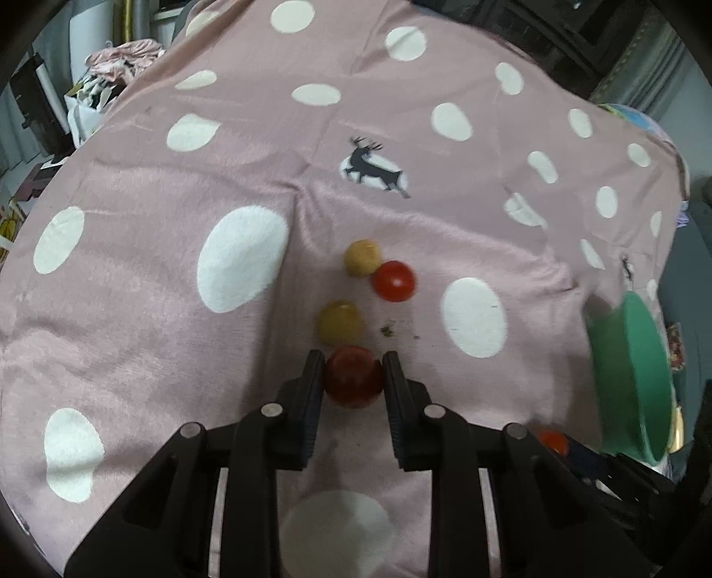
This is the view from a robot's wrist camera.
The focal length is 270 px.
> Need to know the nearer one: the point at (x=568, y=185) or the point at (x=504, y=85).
the point at (x=504, y=85)
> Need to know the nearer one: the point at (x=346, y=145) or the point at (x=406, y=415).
the point at (x=406, y=415)
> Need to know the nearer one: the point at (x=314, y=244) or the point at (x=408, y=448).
the point at (x=408, y=448)
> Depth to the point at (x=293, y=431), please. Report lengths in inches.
approx. 2.7 in
